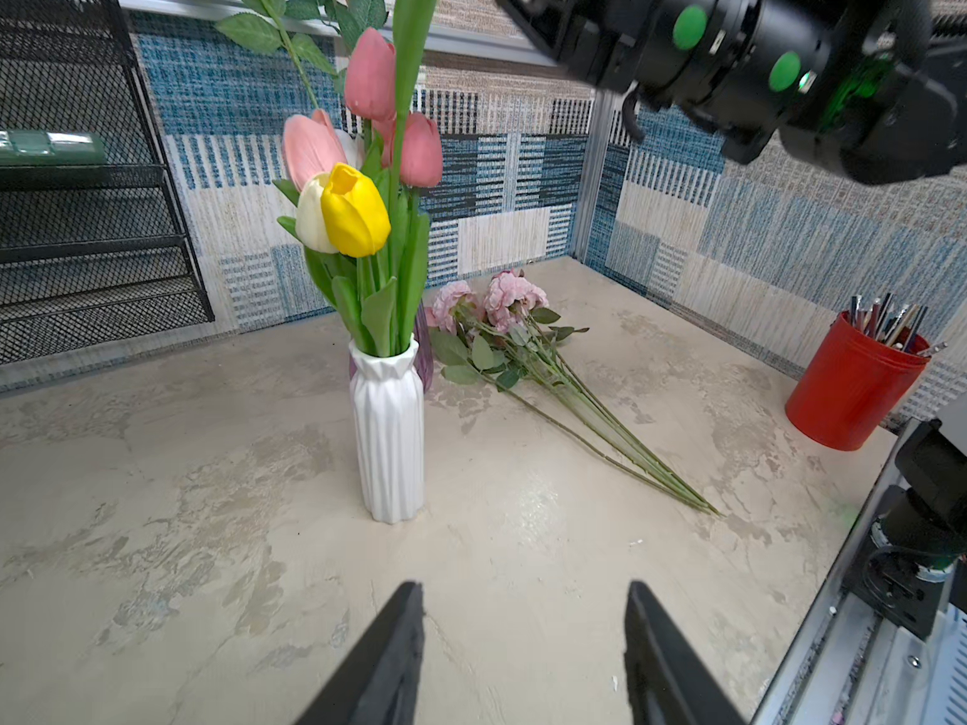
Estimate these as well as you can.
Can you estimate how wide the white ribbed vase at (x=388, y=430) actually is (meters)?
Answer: The white ribbed vase at (x=388, y=430): about 0.055 meters.
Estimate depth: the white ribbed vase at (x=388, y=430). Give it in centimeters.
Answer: 34.8 centimeters, roughly.
